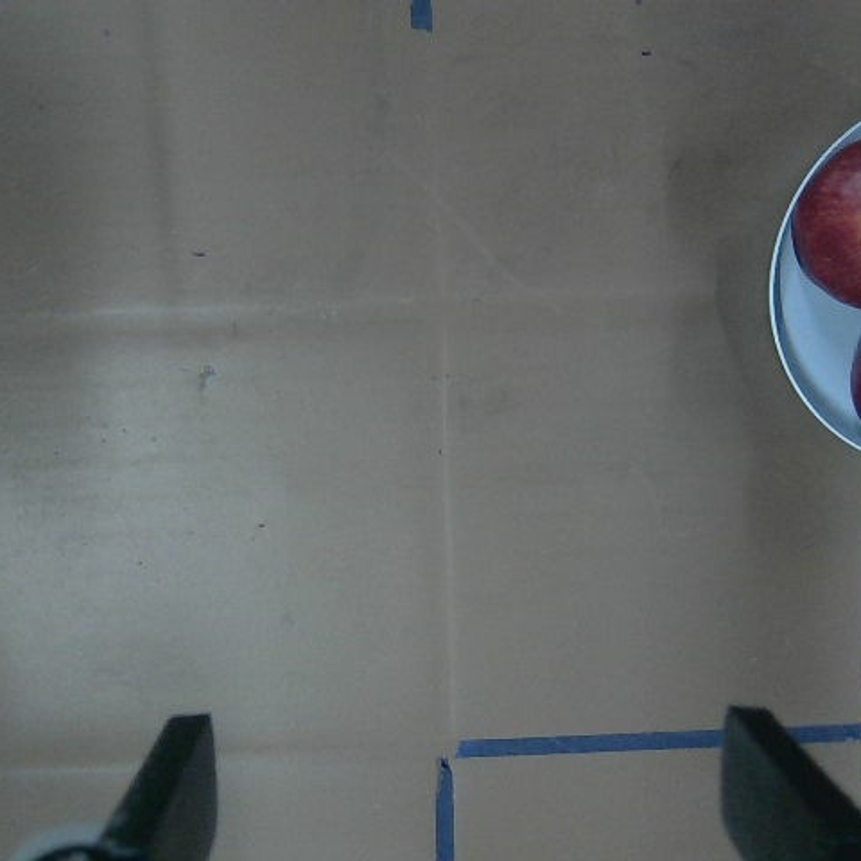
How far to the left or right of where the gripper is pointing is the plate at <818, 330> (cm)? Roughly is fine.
19cm right
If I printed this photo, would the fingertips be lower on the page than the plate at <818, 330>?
yes
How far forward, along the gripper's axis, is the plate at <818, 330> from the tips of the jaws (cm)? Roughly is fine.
26cm
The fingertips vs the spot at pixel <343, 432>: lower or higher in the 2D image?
lower
